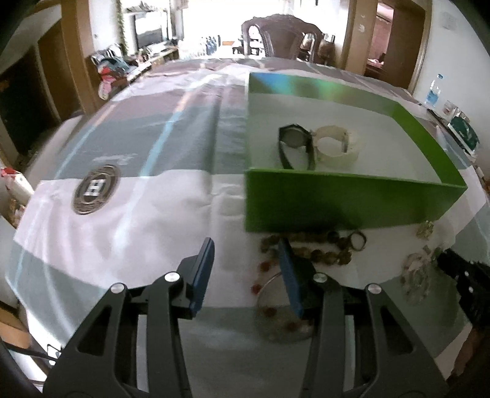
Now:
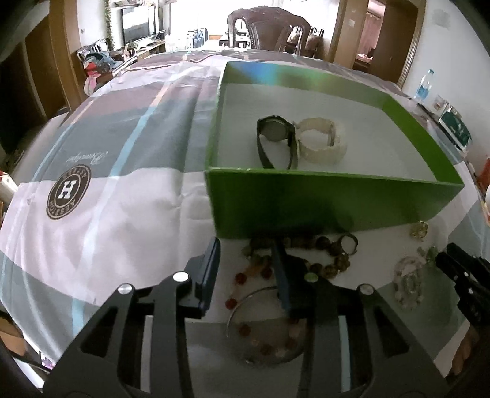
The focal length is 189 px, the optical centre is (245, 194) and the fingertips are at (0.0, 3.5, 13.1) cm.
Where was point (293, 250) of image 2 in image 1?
[308, 244]
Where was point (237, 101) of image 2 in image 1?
[259, 109]
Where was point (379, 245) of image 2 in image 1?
[387, 243]
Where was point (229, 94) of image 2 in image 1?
[252, 103]
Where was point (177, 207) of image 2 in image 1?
[207, 205]
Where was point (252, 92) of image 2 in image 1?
[272, 101]
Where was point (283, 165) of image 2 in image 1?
[302, 168]
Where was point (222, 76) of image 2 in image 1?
[248, 87]
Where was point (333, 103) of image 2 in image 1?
[347, 112]
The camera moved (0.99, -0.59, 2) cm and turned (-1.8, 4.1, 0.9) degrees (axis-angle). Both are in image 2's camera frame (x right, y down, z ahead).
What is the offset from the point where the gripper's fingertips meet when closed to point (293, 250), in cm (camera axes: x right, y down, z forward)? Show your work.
Same point in image 1: (308, 244)
Lens distortion: small
Corrected for the turn = (308, 244) rotated by (1.8, -4.1, -0.9) degrees = (294, 236)
Disparity in y = 236 − 250 = -14 px
Pixels from centre = 236 − 194 = 42 px
Depth = (focal length × move down − pixels from centre × move ahead) / disparity = (189 × (-0.59) − 42 × 2) / (-14) = (-111.51 − 84) / (-14) = -195.51 / (-14) = 14.0 cm
Right of the camera ≈ 3.8 cm
Down from the camera ≈ 4.4 cm
From the fingertips = (right, down, depth) − fingertips = (3.8, 4.4, 14.0) − (0.0, 3.5, 13.1) = (3.8, 0.9, 0.9) cm
Between the fingers? maybe
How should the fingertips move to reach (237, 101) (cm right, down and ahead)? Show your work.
Same point in image 1: (259, 109)
Lens distortion: small
Corrected for the turn = (259, 109) rotated by (1.8, -4.1, -0.9) degrees = (244, 102)
Disparity in x = 244 − 237 = 7 px, too small to triangulate
Depth by eye ≈ 24.2 cm
Right of the camera ≈ -1.1 cm
Down from the camera ≈ -13.0 cm
From the fingertips = (right, down, depth) − fingertips = (-1.1, -13.0, 24.2) − (0.0, 3.5, 13.1) = (-1.1, -16.5, 11.1) cm
Between the fingers? no
